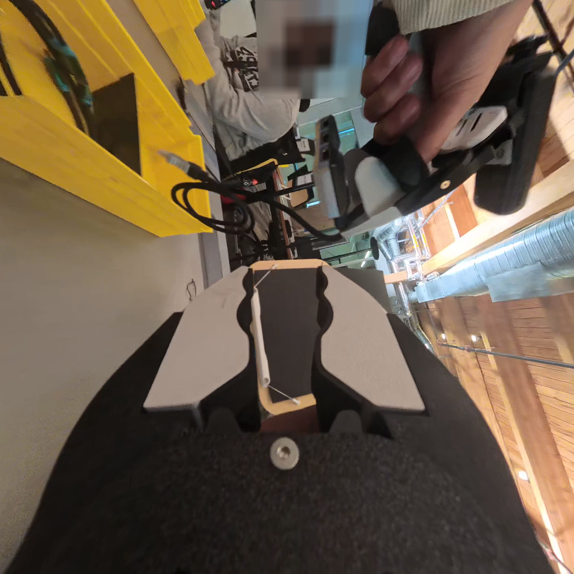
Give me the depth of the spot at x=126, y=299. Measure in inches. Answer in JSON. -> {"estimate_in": 14.0}
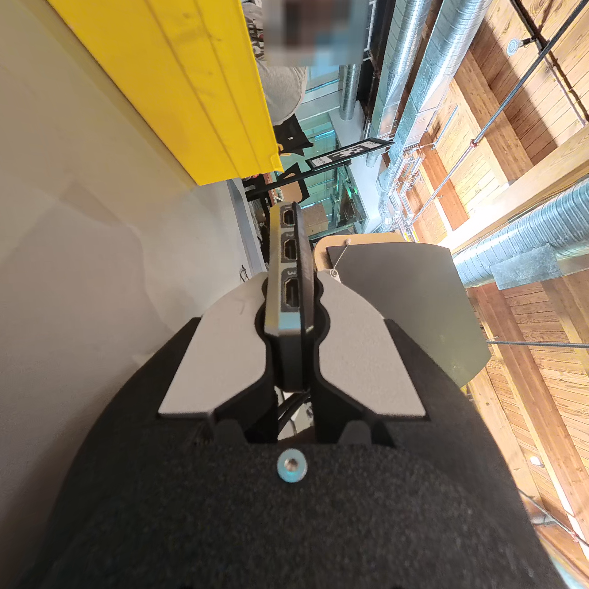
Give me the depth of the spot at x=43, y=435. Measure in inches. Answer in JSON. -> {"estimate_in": 3.0}
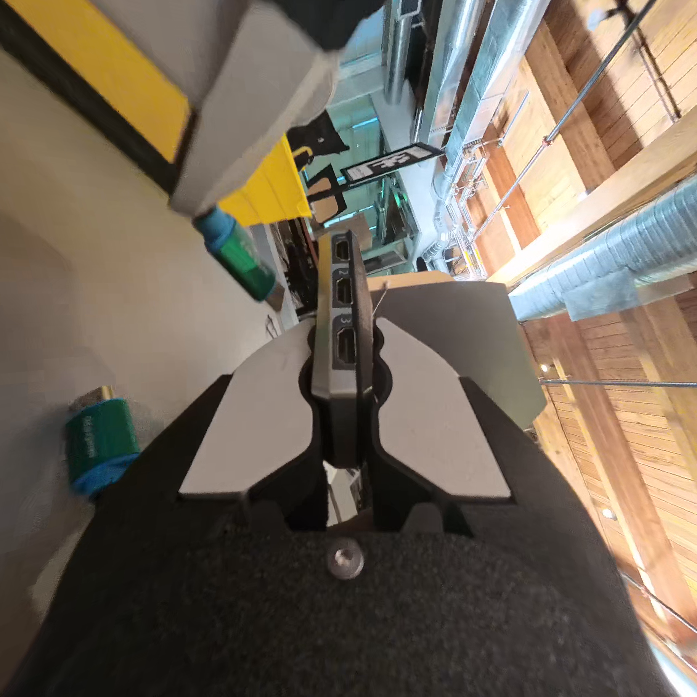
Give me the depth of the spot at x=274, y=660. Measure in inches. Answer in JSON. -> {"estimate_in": 1.6}
